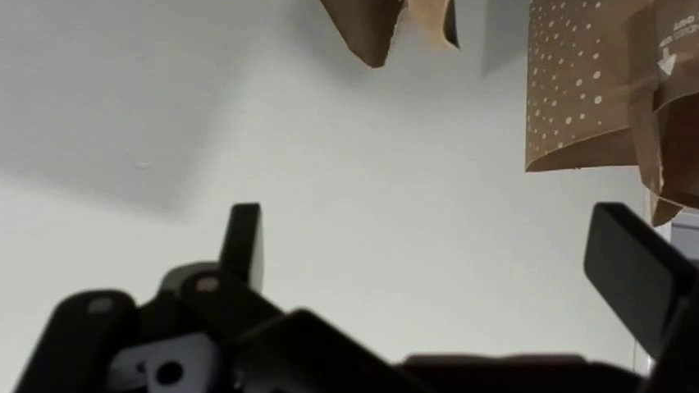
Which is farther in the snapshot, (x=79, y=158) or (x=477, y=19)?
(x=477, y=19)

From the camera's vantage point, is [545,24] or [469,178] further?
[469,178]

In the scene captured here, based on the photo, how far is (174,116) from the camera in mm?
481

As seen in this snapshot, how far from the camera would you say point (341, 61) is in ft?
1.927

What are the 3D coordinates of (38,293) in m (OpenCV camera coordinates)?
(-0.215, 0.067, 0.409)

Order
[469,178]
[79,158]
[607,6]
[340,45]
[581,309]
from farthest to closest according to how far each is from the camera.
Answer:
[581,309]
[469,178]
[340,45]
[79,158]
[607,6]

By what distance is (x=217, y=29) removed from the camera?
51.4cm

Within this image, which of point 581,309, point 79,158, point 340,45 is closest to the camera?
point 79,158

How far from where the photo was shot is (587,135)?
1.177 feet

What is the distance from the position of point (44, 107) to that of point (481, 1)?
504mm

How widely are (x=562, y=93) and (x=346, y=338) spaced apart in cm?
33.8

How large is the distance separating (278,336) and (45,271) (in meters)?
0.380

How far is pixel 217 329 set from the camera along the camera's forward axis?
4.05 inches

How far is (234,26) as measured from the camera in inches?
20.64

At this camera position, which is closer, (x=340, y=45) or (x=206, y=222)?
(x=206, y=222)

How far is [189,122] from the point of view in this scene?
0.488 metres

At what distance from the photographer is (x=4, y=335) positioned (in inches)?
15.55

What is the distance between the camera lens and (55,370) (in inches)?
3.55

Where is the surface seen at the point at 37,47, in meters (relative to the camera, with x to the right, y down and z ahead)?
(-0.230, -0.109, 0.427)

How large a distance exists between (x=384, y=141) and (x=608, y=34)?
0.877ft

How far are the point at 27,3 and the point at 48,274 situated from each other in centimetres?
20.0

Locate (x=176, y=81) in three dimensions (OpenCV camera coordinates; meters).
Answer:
(-0.143, -0.095, 0.486)

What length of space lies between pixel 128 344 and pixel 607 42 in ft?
1.135
